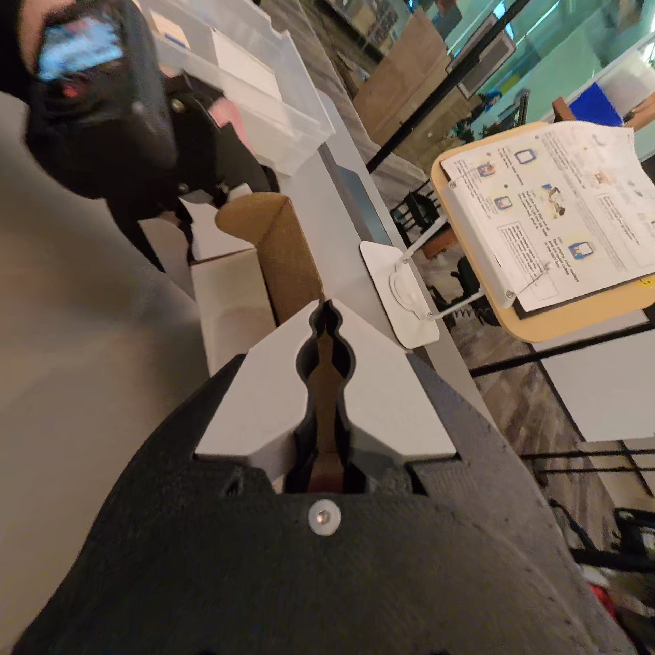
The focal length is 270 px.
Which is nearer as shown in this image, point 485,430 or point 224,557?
point 224,557

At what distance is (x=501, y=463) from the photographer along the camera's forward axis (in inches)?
2.45

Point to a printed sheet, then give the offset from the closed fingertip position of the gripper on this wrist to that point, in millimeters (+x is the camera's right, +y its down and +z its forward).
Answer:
[549, 219], offset (340, -150, 269)

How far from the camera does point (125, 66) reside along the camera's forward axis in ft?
0.30

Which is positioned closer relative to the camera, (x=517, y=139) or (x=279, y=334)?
(x=279, y=334)

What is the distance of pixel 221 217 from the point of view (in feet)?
0.57

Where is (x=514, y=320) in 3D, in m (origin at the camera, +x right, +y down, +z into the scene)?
(0.268, -0.010, 0.394)

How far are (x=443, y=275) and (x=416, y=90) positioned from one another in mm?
1826

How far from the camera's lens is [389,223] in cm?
66.2

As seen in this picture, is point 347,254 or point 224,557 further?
point 347,254

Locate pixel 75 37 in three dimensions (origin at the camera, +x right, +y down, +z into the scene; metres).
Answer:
(-0.089, -0.102, 0.097)

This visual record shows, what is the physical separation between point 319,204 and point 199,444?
19.79 inches

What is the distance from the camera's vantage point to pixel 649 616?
5.640 feet

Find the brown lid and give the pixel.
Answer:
(287, 255)

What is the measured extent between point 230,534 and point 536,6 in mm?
5993

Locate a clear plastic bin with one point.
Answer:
(265, 88)

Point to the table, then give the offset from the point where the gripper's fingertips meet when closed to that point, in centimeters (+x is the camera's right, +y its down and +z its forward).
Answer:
(71,336), offset (-19.2, 2.2, 5.2)

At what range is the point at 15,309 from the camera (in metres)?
0.19

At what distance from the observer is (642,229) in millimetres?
412

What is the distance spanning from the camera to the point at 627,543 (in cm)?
193.1

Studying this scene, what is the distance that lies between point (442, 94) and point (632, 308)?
5.613ft
